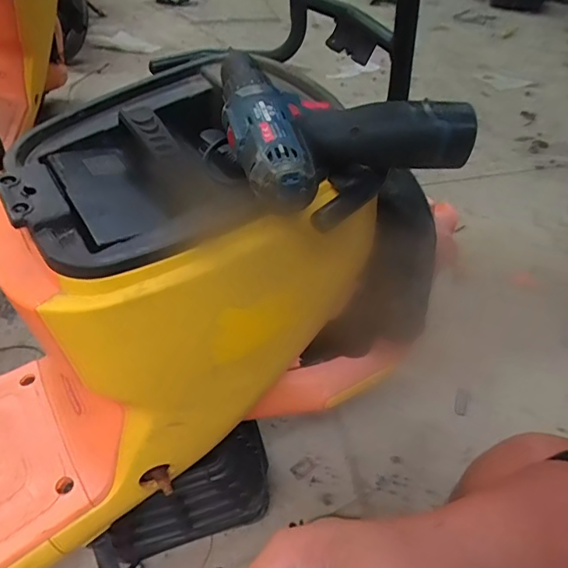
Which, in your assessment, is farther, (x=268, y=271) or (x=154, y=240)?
(x=268, y=271)

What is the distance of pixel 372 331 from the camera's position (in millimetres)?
713

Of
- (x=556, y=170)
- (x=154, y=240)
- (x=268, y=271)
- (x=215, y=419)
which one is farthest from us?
(x=556, y=170)

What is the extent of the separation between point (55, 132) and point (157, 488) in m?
0.43

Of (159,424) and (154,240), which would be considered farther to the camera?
(159,424)

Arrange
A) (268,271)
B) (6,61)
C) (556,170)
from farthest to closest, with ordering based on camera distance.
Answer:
(556,170) → (6,61) → (268,271)

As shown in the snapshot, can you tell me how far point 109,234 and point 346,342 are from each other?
0.43m

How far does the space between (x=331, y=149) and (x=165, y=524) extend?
61.6 cm

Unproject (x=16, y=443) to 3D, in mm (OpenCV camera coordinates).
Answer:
(-337, 201, 610)

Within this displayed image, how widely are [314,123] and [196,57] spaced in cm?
26.4

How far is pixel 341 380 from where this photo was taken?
71.1 cm

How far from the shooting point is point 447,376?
1157 millimetres

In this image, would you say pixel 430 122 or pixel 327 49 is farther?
pixel 327 49

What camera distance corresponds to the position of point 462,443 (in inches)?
39.88

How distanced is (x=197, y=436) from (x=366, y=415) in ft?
1.68

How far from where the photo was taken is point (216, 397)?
54.5 cm

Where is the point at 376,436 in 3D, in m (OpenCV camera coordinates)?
(0.188, 0.311, 0.984)

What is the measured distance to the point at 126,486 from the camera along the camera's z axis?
0.58m

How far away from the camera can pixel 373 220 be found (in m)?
0.50

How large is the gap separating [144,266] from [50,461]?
1.204 ft

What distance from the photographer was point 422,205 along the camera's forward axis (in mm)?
567

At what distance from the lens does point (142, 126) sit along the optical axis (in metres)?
0.45

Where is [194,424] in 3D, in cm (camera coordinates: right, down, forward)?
(-10.4, 16.4, 56.4)
